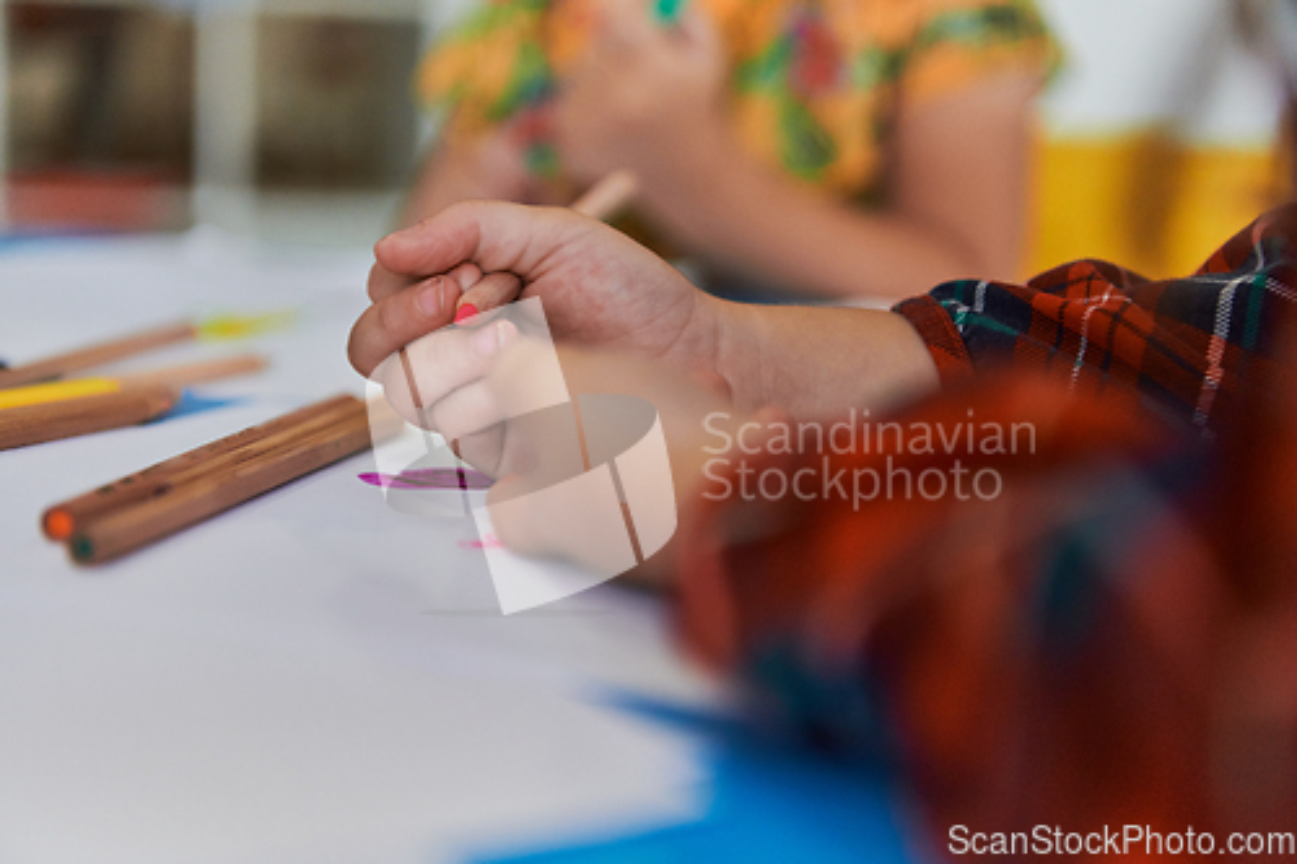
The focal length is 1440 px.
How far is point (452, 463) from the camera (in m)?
0.478
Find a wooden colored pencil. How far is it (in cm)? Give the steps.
Pixel: (219, 491)
Edges: (71, 553), (392, 429)
Size in pixels = √((392 - 71)² + (553 - 429)²) = 344 px
Real size ≈ 9.9 cm
Depth = focal length × real size / size in pixels = 1440 × 9.9 / 344 = 41.4 cm
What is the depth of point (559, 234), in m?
0.473
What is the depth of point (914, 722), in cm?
32.7
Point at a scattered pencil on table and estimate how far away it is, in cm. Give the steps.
Pixel: (214, 478)
Edges: (50, 538), (390, 411)
Size in pixels = √((390 - 50)² + (538 - 411)²) = 363 px
Real size ≈ 10.6 cm
Depth = focal length × real size / size in pixels = 1440 × 10.6 / 363 = 42.0 cm
